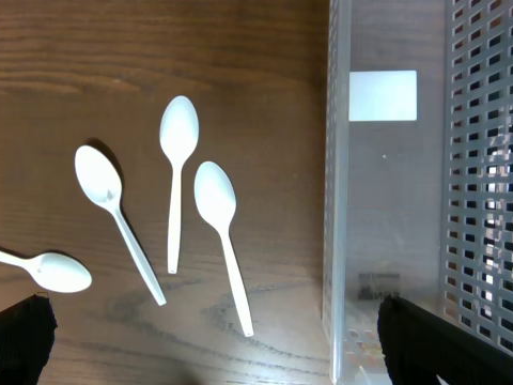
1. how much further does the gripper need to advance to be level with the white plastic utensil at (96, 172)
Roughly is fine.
232 millimetres.
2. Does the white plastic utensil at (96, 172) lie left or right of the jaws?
Left.
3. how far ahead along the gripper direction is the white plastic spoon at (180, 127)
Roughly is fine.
249 millimetres.
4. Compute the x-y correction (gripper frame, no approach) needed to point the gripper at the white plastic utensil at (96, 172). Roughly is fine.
Left: 109 millimetres, then down: 55 millimetres.
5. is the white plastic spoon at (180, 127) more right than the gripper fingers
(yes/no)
No.
